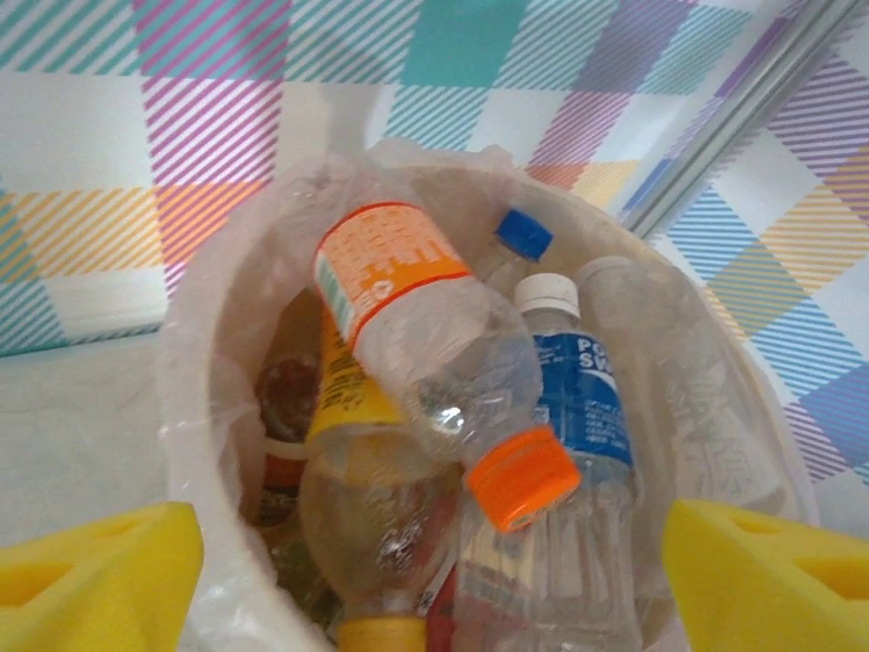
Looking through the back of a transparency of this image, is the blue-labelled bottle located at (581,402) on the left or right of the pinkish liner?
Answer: left
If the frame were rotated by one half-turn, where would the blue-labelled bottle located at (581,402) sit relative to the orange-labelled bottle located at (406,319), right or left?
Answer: left
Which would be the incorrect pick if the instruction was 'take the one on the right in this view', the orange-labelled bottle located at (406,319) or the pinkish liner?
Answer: the pinkish liner
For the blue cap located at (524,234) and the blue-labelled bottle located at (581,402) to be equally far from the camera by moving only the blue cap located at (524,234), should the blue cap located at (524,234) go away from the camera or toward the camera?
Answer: toward the camera
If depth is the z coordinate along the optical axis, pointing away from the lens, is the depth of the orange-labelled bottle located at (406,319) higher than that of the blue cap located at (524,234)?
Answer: no
